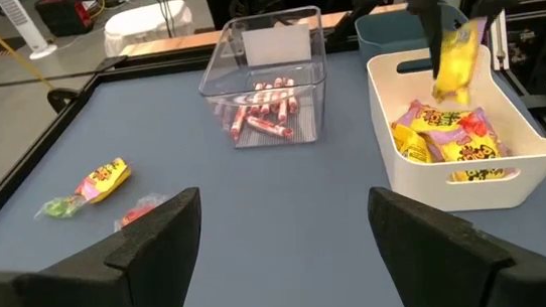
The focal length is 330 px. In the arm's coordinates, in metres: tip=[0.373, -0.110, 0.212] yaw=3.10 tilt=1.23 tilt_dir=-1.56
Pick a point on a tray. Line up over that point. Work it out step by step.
Tray: at (534, 158)
Going straight down, the gripper lands: below the image
Offset right in the image ≈ 0.199 m
Offset up in the image ≈ 0.125 m
Image right, in the arm's axes = (cos(yaw), sin(yaw)) = (cos(3.10), sin(3.10)) = (-0.999, 0.042)
Image up, in the arm's axes = (-sin(yaw), cos(yaw)) = (-0.042, -0.999)
Move = offset right × image right + offset up × image up = 0.199 × (-0.999, 0.042) + 0.125 × (-0.042, -0.999) = (-0.204, -0.117) m
Goal = tip + move = (0.373, -0.110) + (-0.204, -0.117) = (0.169, -0.227) m
Length of the move = √((-0.204)² + (-0.117)²) = 0.235 m
Lined up already (within 0.02 m)? 0.235 ≥ 0.02, so no
